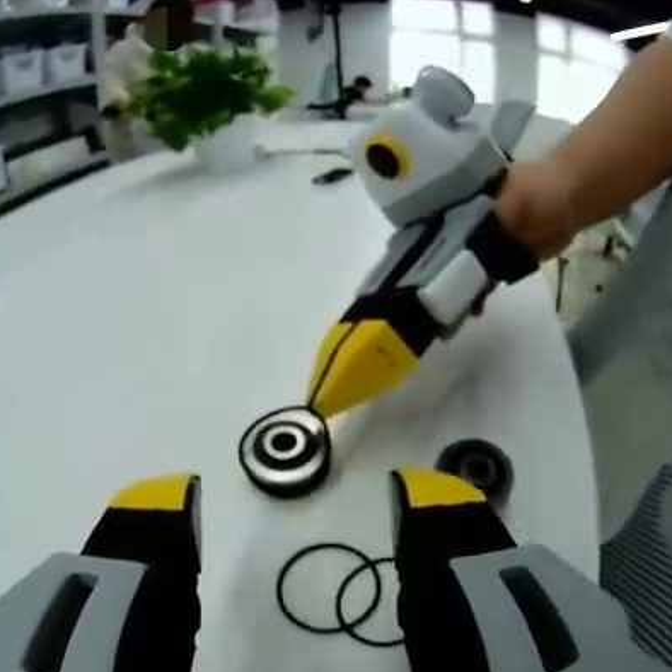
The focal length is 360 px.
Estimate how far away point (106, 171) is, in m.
1.06
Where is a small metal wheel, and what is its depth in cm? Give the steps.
Pixel: (285, 452)
Edge pixels: (239, 451), (330, 451)
Span in the image = 330 - 239 = 91 px
Real span ~ 4.4 cm
Distance = focal length * real span / span in the image = 360 * 4.4 / 91 = 17.4 cm
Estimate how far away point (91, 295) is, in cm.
34.2
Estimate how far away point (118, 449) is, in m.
0.19
